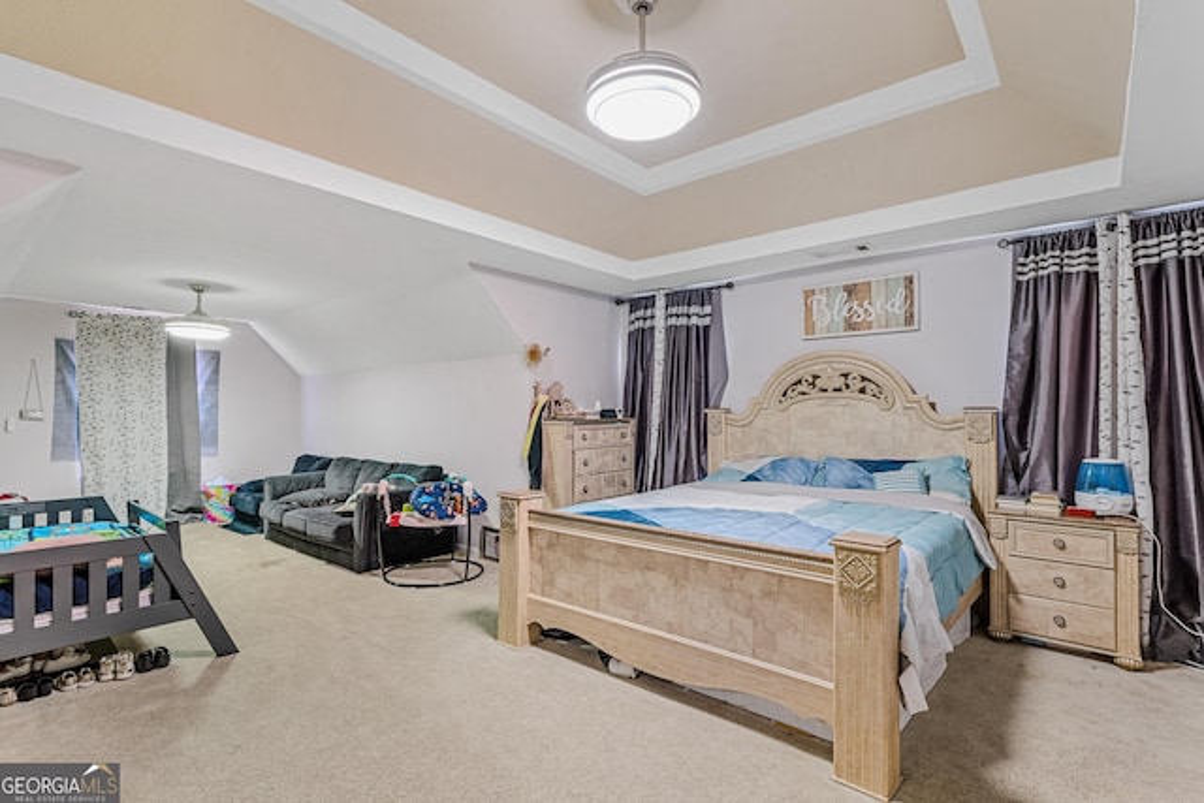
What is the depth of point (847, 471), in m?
3.82
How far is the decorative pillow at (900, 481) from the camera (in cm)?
356.2
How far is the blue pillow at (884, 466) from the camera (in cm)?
385.2
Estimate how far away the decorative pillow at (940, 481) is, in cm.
348.0
